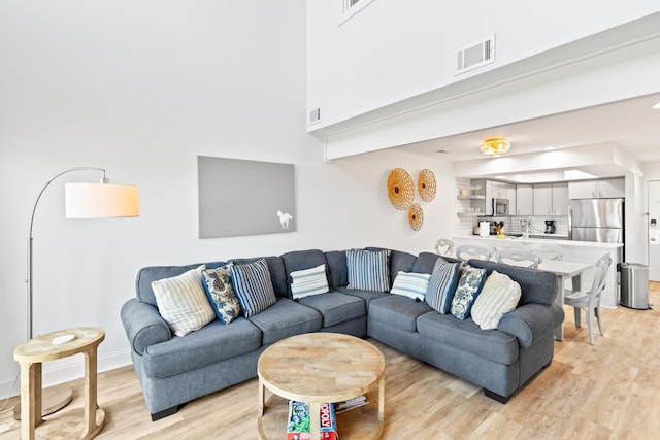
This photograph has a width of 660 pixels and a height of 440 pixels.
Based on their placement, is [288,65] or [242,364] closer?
[242,364]

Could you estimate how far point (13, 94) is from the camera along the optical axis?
2457mm

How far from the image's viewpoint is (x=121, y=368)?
291 centimetres

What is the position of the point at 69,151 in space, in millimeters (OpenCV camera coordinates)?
(-2171, -567, 2672)

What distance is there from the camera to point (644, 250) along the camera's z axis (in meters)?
6.20

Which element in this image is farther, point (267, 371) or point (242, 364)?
point (242, 364)

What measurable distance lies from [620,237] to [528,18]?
18.9ft

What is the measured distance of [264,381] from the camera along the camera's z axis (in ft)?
6.04

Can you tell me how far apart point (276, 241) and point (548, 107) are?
294 cm

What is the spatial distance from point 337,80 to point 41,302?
3.48m

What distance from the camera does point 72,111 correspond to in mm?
2684

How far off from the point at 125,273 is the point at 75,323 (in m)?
0.53

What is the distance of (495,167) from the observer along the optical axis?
18.6 ft

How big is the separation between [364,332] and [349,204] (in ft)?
6.33

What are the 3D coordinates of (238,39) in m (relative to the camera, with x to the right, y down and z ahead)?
(-1.02, -2.01, 3.58)

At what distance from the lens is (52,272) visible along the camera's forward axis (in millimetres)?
2627

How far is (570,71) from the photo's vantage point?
2.16m

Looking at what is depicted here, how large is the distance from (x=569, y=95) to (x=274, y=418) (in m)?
2.95

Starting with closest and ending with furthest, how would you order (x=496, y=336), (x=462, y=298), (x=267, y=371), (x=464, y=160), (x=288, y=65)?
(x=267, y=371)
(x=496, y=336)
(x=462, y=298)
(x=288, y=65)
(x=464, y=160)

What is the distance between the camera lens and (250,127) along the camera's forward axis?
144 inches

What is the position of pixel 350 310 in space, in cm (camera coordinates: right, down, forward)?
(20, 91, 322)

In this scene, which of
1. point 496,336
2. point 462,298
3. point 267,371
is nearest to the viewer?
point 267,371
